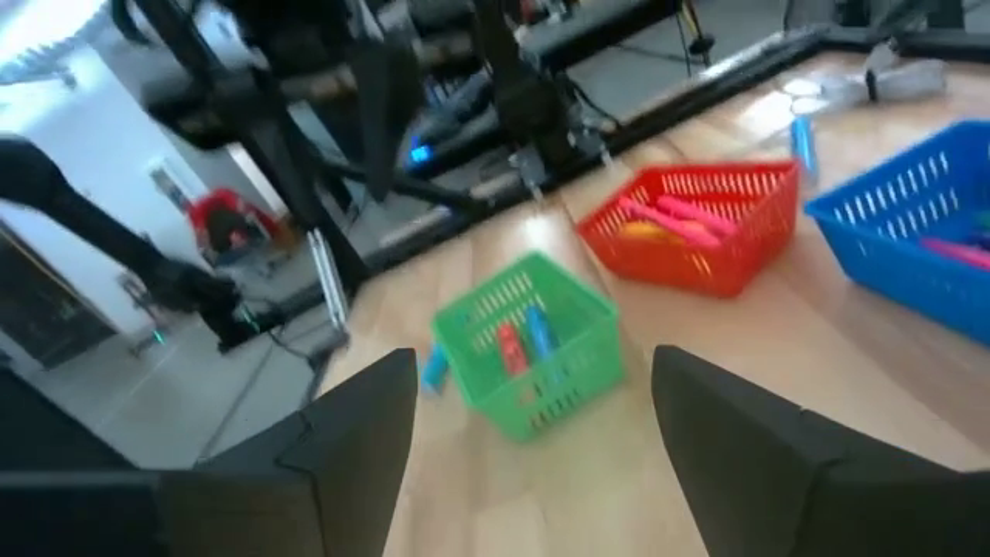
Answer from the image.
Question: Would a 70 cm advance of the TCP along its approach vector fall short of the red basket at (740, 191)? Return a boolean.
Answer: false

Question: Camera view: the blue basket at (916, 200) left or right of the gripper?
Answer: right

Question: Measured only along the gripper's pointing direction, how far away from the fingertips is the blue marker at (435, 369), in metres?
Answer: 0.307 m

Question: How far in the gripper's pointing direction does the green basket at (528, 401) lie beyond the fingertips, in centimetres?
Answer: 17.9 cm

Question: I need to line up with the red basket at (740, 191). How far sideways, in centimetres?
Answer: right by 19.4 cm

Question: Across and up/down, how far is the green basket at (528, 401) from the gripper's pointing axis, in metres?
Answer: right by 0.014 m; down by 0.129 m

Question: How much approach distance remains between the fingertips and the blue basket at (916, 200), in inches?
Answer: 8.5 in

